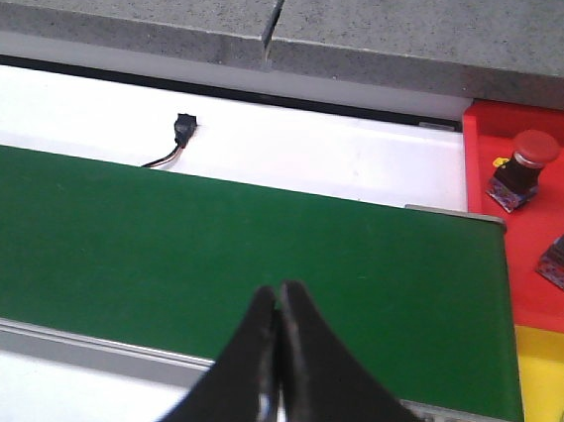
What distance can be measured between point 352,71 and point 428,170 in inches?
5.09

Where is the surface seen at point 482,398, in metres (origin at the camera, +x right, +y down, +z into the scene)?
(0.123, 0.115, 0.309)

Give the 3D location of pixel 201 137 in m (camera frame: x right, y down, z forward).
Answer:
(-0.088, -0.081, 0.533)

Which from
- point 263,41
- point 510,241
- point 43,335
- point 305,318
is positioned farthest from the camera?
point 263,41

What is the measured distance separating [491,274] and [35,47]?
0.549 meters

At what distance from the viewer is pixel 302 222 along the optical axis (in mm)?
381

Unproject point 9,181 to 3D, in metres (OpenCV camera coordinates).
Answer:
(-0.225, -0.024, 0.402)

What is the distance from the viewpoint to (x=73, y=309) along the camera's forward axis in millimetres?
339

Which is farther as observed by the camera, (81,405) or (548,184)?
(548,184)

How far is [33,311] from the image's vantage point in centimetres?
33.7

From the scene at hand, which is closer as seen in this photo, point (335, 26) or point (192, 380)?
point (192, 380)

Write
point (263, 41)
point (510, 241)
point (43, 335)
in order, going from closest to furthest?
point (43, 335), point (510, 241), point (263, 41)

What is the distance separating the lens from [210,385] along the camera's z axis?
7.4cm

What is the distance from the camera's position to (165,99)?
22.35 inches

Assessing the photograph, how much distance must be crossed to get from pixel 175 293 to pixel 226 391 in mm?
285

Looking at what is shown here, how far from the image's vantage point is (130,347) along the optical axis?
0.326m

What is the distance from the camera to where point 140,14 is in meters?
0.504

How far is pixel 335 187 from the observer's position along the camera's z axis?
49.3 cm

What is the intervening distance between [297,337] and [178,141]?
1.500ft

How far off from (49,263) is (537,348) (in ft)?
1.221

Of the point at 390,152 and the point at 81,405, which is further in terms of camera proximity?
the point at 390,152

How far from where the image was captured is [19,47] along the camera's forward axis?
22.87 inches

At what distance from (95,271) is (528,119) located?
436mm
